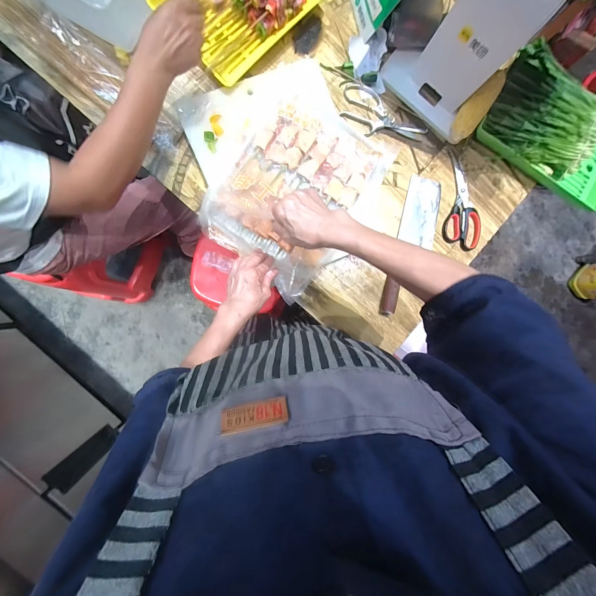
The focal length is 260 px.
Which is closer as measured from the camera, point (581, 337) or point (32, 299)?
point (32, 299)

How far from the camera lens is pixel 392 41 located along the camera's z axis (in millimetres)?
525

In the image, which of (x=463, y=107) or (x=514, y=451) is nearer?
(x=514, y=451)

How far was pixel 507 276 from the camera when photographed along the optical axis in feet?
4.25

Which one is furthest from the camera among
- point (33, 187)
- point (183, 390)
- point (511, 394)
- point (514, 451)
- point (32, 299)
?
point (32, 299)

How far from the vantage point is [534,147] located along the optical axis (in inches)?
20.62

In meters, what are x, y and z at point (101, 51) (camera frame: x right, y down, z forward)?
(-0.361, -0.453, 0.486)

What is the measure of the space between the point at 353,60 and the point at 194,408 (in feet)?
2.31

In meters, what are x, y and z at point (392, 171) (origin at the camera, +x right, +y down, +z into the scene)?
(0.206, -0.275, 0.576)

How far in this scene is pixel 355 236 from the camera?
0.33 meters

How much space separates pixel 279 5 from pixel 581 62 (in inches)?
60.50

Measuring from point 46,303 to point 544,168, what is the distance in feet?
5.45

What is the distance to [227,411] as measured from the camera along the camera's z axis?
0.677ft

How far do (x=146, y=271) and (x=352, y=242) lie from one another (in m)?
0.96

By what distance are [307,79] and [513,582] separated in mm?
701

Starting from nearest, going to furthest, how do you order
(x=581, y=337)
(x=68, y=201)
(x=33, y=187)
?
(x=33, y=187), (x=68, y=201), (x=581, y=337)

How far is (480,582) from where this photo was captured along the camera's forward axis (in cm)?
11.9

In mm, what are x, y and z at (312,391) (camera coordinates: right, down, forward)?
(12, 76, 213)

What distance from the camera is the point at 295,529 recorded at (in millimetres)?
140

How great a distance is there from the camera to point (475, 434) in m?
0.17

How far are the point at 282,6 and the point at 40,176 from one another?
0.50 meters

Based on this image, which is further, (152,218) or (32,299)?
(32,299)

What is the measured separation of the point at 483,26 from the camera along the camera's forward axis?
16.76 inches
